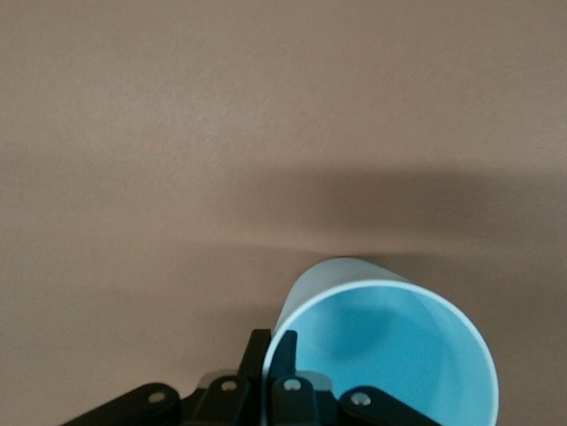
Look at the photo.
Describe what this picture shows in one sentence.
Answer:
A black gripper grasps the rim of a cup with a light blue inside, in front of a plain brownish surface with soft shadows on it.
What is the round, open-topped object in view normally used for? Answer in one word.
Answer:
Drinking
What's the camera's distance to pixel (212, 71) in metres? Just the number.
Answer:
0.200
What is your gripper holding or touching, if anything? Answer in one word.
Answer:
Cup
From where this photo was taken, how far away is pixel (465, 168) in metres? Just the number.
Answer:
0.195
